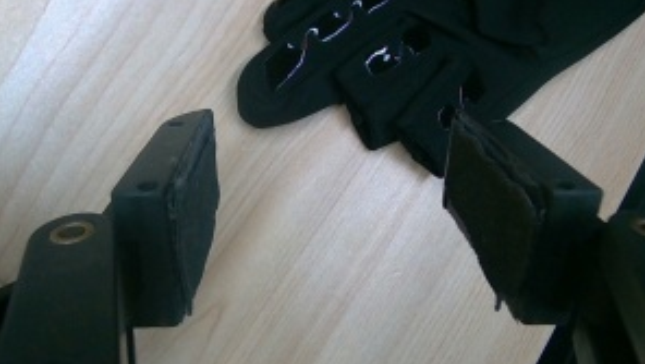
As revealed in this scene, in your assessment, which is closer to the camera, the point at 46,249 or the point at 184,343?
the point at 46,249

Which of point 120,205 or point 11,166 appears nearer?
point 120,205

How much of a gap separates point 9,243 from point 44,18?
0.083m

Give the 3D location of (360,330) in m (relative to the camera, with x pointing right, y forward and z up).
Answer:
(0.015, 0.190, -0.058)

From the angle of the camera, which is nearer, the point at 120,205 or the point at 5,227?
the point at 120,205

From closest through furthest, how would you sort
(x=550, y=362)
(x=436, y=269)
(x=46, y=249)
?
(x=46, y=249)
(x=436, y=269)
(x=550, y=362)

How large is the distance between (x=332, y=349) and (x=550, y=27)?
165 mm

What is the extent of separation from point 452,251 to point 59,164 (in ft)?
0.515

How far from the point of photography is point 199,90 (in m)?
0.180

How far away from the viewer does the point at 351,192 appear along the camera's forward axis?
0.630ft

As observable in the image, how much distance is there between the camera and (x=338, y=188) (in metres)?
0.191

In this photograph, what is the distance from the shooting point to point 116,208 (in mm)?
76

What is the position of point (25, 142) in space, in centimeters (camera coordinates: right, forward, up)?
(-10.8, 16.5, 1.4)

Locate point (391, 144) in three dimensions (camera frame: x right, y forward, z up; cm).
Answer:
(2.8, 19.7, 1.6)

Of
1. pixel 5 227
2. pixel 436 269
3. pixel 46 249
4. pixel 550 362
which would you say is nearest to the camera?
pixel 46 249

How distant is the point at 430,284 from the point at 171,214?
0.143m

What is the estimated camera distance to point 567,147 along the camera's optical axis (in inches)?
8.53

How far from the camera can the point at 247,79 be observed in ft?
0.571

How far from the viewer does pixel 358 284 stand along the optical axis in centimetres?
19.1

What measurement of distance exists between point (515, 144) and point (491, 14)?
123 mm

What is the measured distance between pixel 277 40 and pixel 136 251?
119mm

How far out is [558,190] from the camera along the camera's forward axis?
76 mm

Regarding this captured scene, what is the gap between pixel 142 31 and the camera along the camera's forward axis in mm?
177
